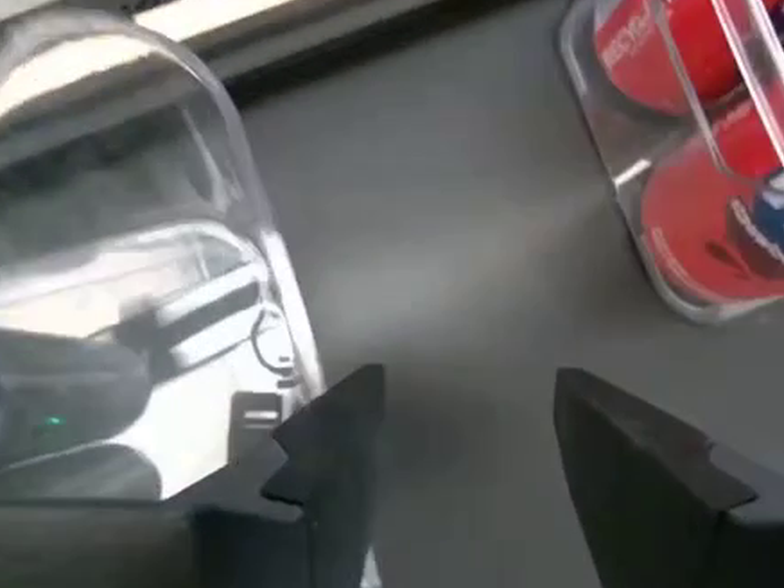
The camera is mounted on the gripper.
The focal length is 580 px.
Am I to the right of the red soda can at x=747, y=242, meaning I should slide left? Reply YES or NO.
NO

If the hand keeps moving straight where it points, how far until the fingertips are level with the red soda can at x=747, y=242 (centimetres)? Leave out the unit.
6.6

